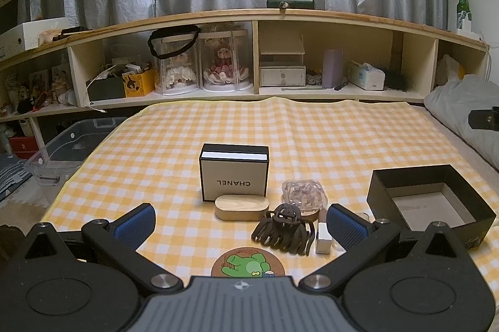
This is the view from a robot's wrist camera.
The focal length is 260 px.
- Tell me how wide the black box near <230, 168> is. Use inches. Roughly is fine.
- 4 inches
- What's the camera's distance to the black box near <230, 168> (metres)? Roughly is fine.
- 0.43 metres
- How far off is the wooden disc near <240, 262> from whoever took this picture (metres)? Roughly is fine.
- 0.34 metres
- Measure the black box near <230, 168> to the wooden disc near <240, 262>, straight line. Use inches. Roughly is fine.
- 6 inches
